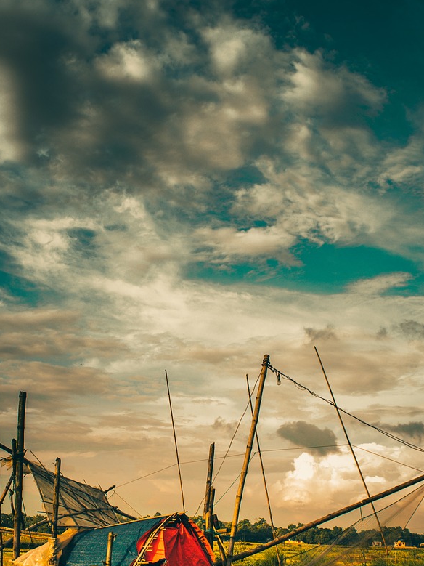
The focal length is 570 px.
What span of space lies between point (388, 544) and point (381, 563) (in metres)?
9.38

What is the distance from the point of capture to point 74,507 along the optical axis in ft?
54.8

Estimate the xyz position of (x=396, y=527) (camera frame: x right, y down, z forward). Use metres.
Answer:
(4.25, 5.77, 13.35)

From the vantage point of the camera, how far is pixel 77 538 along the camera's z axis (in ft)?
48.6

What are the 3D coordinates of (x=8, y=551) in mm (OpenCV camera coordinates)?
(-10222, 13608, 27292)

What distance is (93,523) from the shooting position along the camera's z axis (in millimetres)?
17142

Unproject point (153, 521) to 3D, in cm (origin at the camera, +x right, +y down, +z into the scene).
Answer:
(-138, 562, 1296)

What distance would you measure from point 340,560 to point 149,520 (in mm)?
4548

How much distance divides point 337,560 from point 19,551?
7978mm

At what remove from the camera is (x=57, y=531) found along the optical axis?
15.2 m

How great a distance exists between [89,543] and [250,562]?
2528 cm

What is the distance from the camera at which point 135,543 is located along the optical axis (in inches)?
496

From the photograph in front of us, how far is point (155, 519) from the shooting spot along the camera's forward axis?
1297 cm

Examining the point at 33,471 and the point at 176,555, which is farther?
the point at 33,471

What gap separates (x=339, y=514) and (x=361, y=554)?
244 cm

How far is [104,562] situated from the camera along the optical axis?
12.8 m

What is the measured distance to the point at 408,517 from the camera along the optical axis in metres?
13.2

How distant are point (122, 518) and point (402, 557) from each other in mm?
21930

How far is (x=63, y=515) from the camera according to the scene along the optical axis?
16.0 m

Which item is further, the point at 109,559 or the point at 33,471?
the point at 33,471
